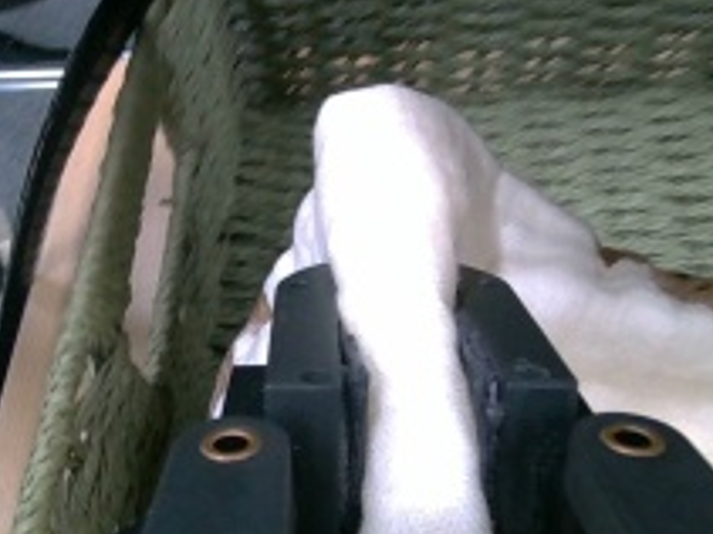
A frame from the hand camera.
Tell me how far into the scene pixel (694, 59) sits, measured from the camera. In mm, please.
I'd estimate 318 mm.
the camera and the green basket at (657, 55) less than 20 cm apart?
no
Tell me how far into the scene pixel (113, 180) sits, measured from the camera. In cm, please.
The camera is 17.9 cm from pixel (113, 180).
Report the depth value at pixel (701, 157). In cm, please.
About 30.8 cm.
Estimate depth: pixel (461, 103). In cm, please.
The camera is 32.8 cm from pixel (461, 103).
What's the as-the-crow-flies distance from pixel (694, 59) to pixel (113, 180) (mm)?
About 255 mm.
